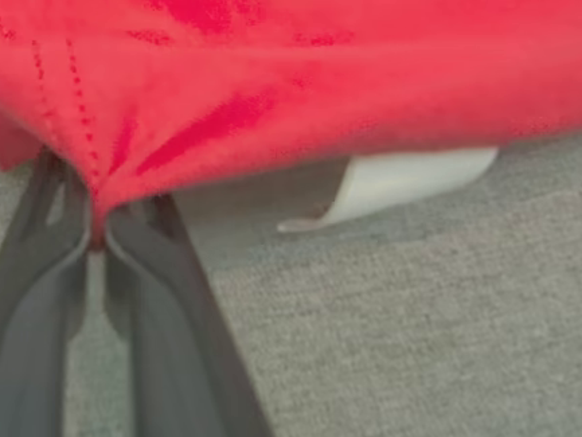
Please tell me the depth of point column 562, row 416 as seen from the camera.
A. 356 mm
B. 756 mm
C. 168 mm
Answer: C
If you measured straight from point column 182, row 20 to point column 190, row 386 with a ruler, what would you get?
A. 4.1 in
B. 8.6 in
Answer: A
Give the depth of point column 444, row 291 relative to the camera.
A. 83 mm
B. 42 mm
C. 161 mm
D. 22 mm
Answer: C
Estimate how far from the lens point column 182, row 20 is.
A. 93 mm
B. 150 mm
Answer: B
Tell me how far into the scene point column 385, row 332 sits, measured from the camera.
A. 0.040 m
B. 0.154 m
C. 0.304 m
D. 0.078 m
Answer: B
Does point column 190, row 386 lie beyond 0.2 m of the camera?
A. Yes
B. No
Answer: B
